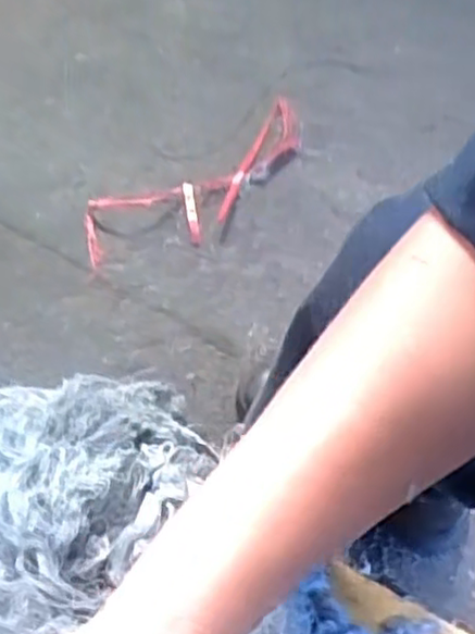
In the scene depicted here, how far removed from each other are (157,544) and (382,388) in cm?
9.5

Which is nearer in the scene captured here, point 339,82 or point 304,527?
point 304,527

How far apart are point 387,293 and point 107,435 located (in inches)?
16.57

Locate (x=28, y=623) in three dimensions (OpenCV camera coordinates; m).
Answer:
(-0.146, 0.213, 0.521)

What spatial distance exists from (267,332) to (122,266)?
20.1cm

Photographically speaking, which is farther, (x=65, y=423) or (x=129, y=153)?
(x=129, y=153)

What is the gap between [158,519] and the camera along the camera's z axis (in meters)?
0.572

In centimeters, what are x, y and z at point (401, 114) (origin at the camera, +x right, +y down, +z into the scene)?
(22.0, -26.8, 106.0)

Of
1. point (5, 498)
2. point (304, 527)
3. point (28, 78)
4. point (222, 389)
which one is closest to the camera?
point (304, 527)

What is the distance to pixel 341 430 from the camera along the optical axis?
250mm

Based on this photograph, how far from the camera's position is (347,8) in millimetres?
1240

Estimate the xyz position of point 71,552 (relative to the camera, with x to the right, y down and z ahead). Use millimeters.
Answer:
(-128, 181, 582)

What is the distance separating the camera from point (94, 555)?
0.585 metres

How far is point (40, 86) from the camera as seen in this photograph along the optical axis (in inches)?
44.26

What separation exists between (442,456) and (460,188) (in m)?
0.096

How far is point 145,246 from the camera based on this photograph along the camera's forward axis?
37.88 inches

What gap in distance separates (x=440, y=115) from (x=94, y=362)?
567 millimetres

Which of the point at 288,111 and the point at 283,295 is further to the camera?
the point at 288,111

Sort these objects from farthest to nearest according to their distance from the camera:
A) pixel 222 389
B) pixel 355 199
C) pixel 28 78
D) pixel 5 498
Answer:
pixel 28 78 → pixel 355 199 → pixel 222 389 → pixel 5 498

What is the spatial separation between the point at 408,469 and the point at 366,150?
81.6 centimetres

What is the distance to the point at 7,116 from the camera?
3.603ft

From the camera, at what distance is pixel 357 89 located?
1115mm

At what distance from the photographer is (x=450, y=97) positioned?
1.083 meters
